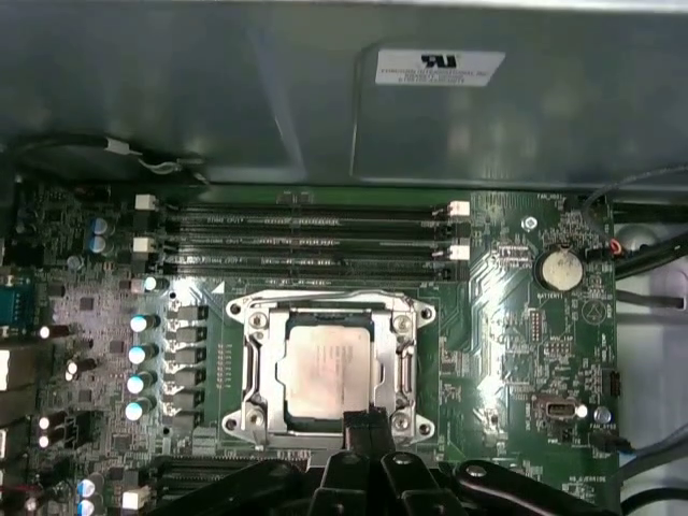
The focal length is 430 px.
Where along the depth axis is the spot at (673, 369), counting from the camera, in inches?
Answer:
8.8
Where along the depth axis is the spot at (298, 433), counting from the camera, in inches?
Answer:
7.9
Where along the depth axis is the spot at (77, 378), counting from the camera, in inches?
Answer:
8.2
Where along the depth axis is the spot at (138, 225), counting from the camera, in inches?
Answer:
7.8
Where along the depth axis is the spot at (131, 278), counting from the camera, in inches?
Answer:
8.3
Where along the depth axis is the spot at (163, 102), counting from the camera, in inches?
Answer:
5.3
